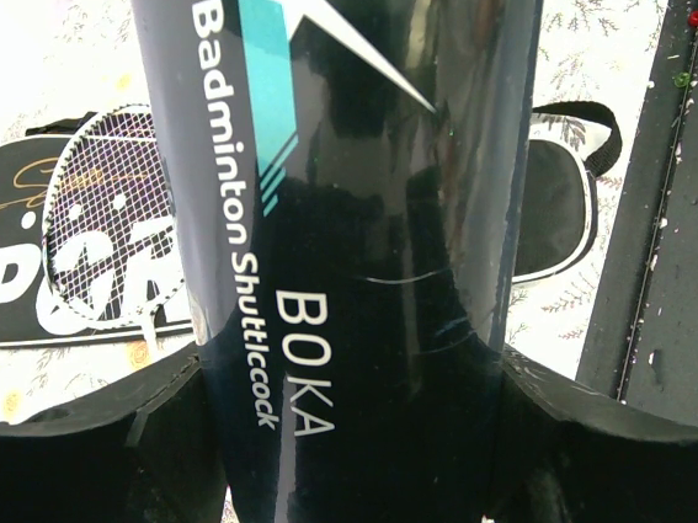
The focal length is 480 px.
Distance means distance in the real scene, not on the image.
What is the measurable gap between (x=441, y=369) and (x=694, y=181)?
0.982ft

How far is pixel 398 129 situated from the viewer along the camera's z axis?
0.06 meters

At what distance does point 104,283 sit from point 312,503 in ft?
1.39

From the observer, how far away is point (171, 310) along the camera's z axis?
0.40 metres

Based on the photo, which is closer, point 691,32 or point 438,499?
point 438,499

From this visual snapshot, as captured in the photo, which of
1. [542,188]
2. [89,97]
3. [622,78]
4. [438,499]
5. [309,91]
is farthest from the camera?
[89,97]

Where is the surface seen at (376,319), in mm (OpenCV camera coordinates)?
(4, 8, 70)

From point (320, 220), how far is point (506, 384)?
0.173 ft

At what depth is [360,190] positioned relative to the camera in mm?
63

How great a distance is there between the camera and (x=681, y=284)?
27.5cm

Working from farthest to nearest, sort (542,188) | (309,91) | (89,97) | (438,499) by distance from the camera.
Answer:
(89,97)
(542,188)
(438,499)
(309,91)

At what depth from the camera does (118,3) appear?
1.987 feet

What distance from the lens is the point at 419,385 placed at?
0.246 ft

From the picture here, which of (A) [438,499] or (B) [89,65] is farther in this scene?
(B) [89,65]

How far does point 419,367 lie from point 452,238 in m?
0.02

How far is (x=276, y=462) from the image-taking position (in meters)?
0.08

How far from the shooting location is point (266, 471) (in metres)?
0.09

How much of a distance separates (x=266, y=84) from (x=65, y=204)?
52.1cm

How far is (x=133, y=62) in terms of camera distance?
555 millimetres

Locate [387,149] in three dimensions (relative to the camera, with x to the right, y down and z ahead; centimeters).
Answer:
(0.5, -1.4, 6.2)

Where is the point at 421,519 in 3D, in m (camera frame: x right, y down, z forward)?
(0.013, 0.046, 0.085)

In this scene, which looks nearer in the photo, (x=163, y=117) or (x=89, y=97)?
(x=163, y=117)

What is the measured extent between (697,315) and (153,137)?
47.4 cm
